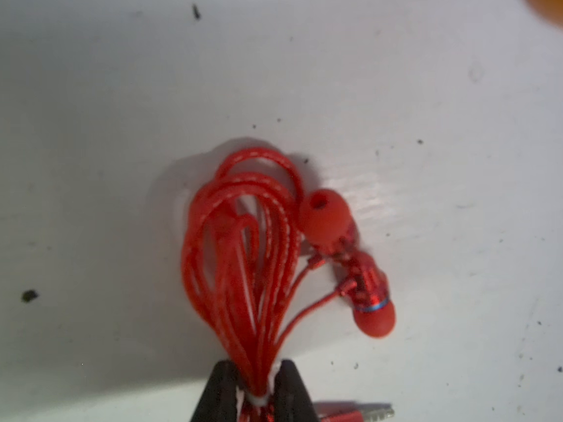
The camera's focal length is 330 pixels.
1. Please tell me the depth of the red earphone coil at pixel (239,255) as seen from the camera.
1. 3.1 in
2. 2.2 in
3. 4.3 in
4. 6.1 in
1.
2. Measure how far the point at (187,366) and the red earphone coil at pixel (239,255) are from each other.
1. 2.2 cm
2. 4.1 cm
2.
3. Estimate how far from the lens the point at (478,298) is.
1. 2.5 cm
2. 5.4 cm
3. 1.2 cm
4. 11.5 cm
4.
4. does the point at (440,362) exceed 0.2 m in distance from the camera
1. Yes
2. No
2.
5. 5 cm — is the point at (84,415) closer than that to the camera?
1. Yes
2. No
2.
